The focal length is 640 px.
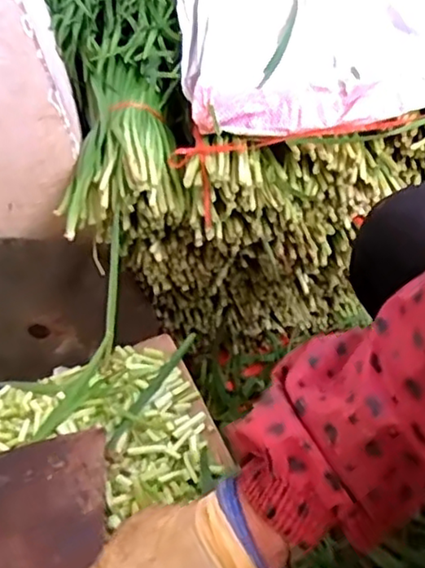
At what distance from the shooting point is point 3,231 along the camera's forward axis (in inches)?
27.29

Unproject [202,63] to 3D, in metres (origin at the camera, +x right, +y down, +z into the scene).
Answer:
(-0.009, -0.217, 0.631)

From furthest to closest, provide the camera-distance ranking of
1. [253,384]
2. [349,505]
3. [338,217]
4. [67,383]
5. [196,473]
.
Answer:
1. [253,384]
2. [338,217]
3. [67,383]
4. [196,473]
5. [349,505]

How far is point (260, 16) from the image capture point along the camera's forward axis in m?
0.665

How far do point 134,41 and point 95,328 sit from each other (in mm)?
328

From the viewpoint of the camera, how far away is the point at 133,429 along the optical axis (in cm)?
52.5

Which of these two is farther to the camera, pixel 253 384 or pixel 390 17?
pixel 253 384

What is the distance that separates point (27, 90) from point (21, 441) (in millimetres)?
315

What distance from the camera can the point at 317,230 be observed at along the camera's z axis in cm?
65.7

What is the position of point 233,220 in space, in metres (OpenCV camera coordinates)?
(0.021, -0.062, 0.622)

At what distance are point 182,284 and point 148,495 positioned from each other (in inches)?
10.86

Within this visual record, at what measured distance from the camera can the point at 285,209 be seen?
0.611 m

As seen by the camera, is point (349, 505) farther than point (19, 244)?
No

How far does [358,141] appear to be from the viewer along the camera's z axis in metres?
0.599

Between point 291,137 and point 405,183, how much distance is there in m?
0.141

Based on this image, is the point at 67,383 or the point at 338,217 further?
the point at 338,217

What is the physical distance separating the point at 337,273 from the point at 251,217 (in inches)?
6.08

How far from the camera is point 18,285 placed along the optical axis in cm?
73.1

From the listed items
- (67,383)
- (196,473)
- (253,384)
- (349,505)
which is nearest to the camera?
(349,505)

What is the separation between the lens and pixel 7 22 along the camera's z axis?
542mm

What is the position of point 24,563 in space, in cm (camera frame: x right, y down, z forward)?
(-12.3, 18.5, 44.8)

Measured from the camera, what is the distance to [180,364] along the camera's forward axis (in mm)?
572

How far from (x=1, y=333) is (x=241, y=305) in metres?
0.278
